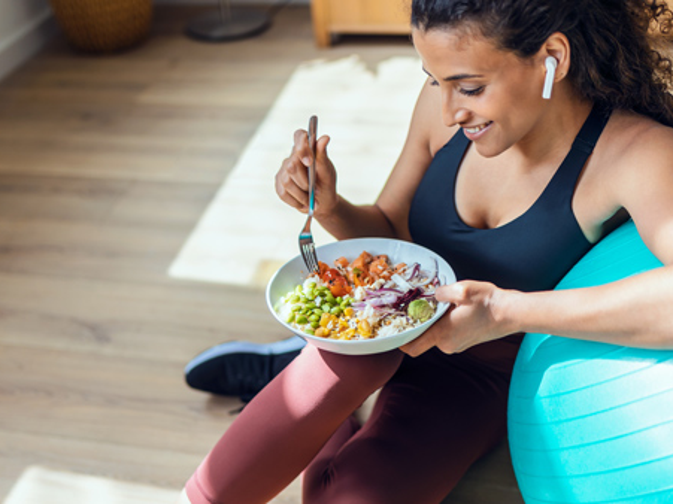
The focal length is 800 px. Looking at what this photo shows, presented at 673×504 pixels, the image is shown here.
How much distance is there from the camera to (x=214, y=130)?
9.89ft

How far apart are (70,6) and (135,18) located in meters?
0.28

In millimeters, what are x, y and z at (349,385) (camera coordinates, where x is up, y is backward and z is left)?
(-220, -1317, -22)

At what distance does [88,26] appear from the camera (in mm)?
3542

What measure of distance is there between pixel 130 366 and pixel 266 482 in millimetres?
772

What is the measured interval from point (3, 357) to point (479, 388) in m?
1.27

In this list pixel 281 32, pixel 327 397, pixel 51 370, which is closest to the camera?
pixel 327 397

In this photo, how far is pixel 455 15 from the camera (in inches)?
44.2

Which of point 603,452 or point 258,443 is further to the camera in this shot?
point 258,443

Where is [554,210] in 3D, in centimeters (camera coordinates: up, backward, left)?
(7, -130, -35)

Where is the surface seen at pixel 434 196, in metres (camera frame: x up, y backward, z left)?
(0.10, -1.46, -0.18)

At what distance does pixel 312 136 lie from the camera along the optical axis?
4.45 ft

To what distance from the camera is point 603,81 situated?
1.23m

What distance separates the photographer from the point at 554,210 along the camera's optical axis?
1297 millimetres

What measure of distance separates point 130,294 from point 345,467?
108 centimetres

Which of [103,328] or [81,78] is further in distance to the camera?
[81,78]

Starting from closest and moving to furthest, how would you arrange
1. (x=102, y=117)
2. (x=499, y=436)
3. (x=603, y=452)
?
(x=603, y=452)
(x=499, y=436)
(x=102, y=117)

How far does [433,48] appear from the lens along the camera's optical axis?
117cm

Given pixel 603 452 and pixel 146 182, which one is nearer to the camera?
pixel 603 452

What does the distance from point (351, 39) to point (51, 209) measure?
163 centimetres

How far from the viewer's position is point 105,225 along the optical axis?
2.55 m

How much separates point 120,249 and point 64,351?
448 millimetres

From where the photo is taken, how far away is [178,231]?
249cm
